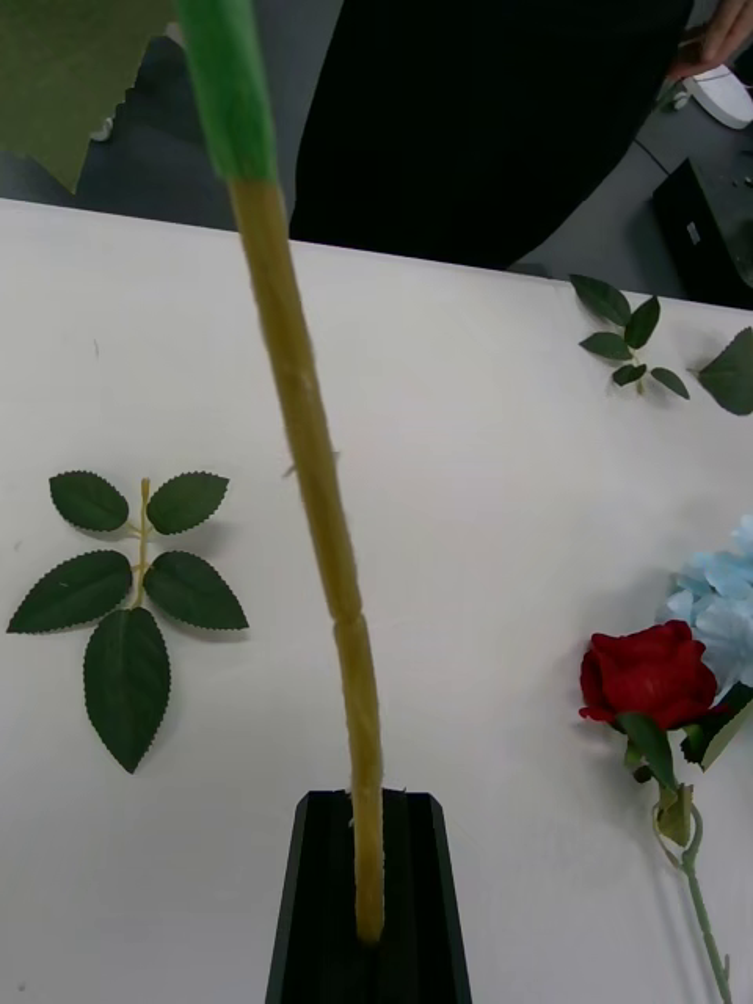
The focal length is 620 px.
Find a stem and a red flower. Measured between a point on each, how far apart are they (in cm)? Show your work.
Stem: pixel (689, 863), depth ≈ 37.8 cm
Red flower: pixel (665, 675), depth ≈ 36.7 cm
Difference across the image ≈ 12.3 cm
Depth difference = 37.8 − 36.7 = 1.1 cm
Total distance = √(difference across the image² + depth difference²) = √(12.3² + 1.1²) = 12.3 cm
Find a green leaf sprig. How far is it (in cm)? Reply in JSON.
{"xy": [636, 330], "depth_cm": 58.3}
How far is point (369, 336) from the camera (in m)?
0.46
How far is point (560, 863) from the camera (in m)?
0.36
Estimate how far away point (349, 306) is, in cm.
46.3
